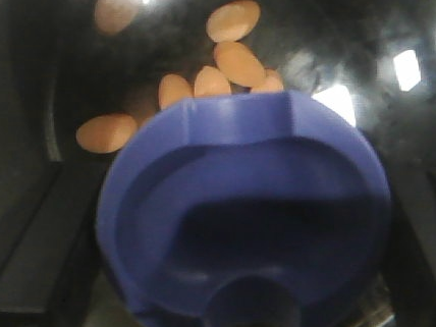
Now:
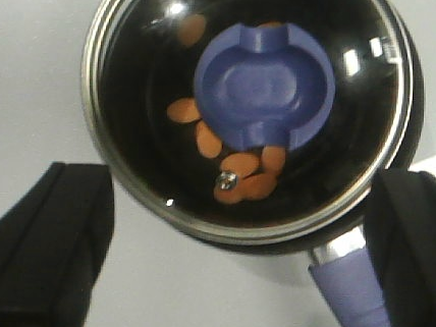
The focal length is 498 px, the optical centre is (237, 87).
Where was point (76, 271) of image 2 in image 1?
on the gripper
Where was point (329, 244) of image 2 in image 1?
out of view
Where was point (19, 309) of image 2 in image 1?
on the gripper
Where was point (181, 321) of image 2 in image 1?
out of view
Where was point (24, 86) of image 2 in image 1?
out of view
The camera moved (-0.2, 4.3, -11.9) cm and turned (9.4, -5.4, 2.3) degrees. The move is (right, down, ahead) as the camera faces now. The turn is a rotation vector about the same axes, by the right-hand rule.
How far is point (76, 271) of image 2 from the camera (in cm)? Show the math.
Same point in image 1: it moves with the camera, so can't triangulate
Depth by eye ≈ 8.3 cm
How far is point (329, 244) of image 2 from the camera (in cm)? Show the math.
Same point in image 1: out of view, so can't triangulate
Depth by eye ≈ 26.9 cm
